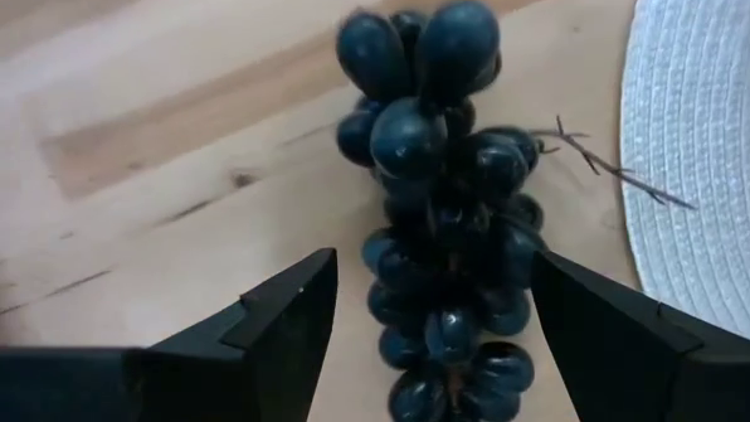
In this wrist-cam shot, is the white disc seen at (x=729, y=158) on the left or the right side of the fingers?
Right, as far as I can tell.
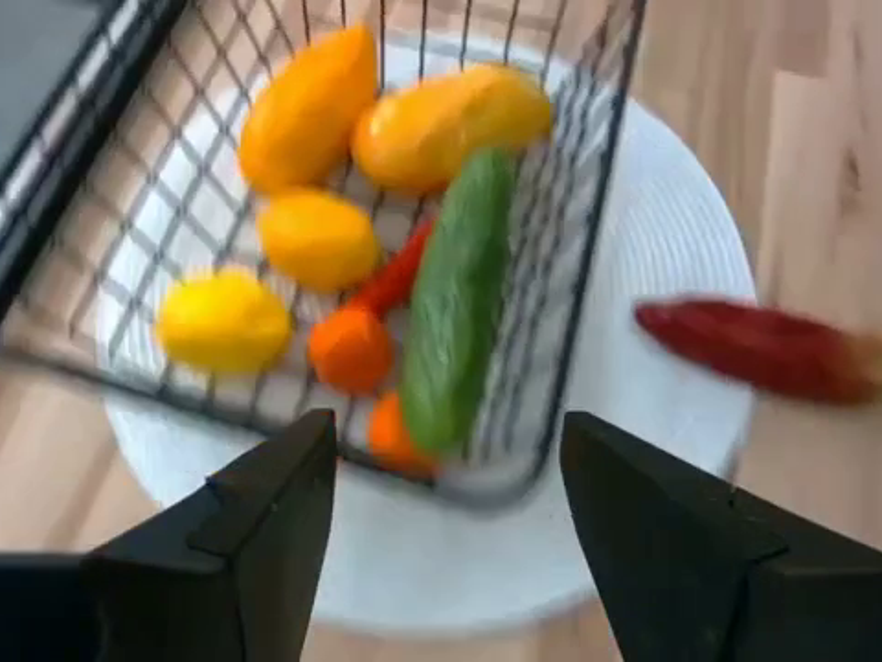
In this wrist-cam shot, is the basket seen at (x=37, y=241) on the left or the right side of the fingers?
Left, as far as I can tell.
